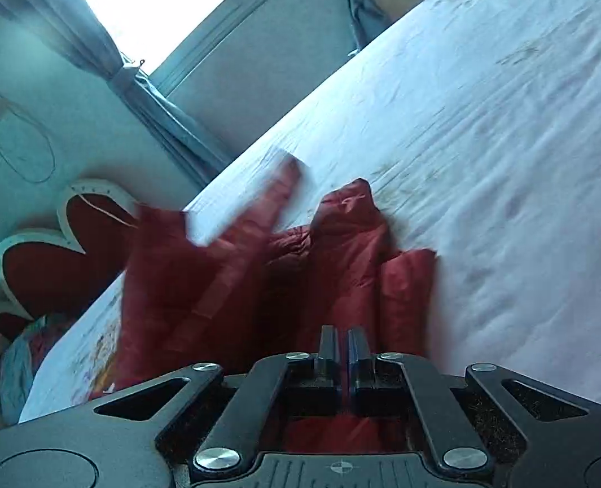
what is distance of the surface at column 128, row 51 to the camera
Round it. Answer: Approximately 1.4 meters.
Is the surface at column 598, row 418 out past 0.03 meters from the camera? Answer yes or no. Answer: Yes.
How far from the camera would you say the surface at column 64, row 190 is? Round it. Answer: About 1.6 meters.
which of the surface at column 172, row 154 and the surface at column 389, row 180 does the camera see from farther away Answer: That's the surface at column 172, row 154.
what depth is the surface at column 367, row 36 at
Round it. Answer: The surface at column 367, row 36 sits about 1.3 meters away.
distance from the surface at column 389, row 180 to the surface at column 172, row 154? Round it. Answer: My estimate is 1.3 meters.
